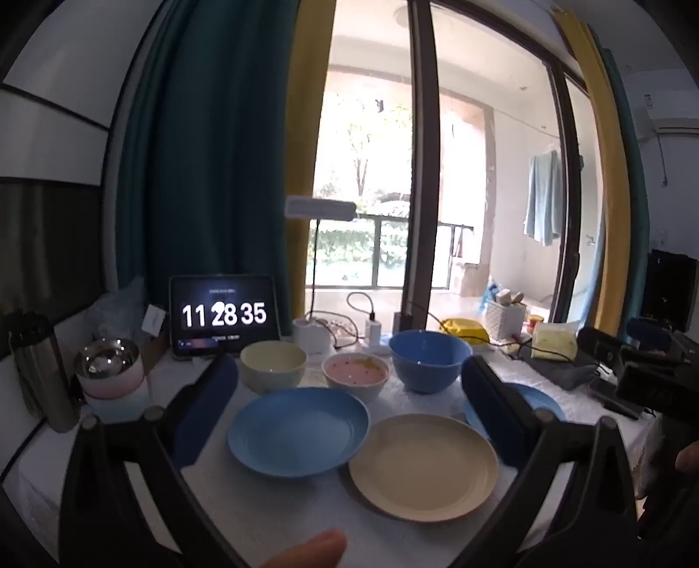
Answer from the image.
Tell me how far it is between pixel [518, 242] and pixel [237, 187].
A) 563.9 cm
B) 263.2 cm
B)
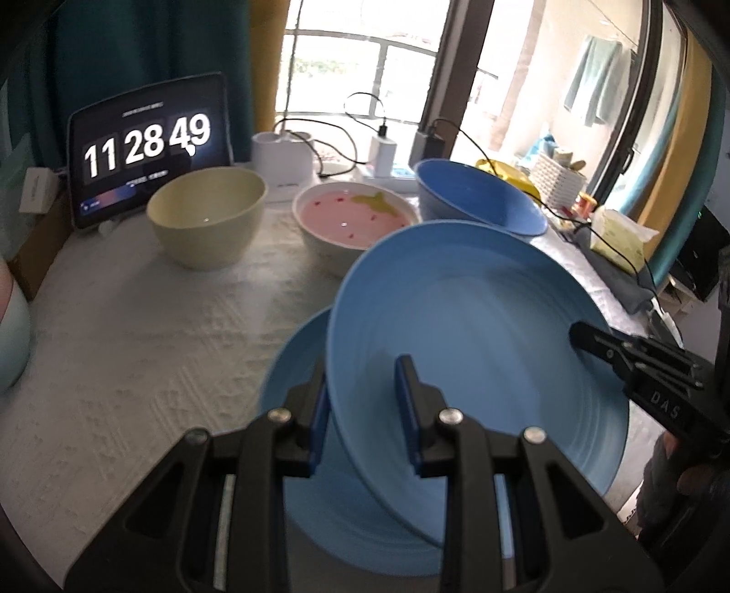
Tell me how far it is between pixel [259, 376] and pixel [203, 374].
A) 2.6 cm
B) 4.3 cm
B)
